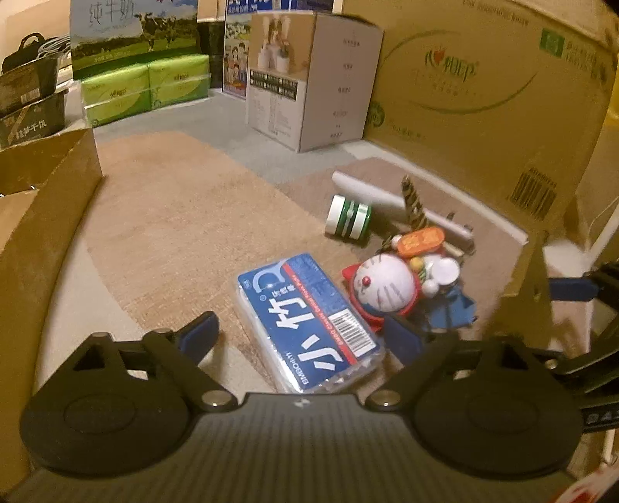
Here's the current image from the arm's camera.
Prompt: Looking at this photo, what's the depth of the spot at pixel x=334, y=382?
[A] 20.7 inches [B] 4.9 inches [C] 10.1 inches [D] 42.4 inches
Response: B

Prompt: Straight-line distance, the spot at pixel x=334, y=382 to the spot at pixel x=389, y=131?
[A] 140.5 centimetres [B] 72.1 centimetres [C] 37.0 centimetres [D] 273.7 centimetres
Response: C

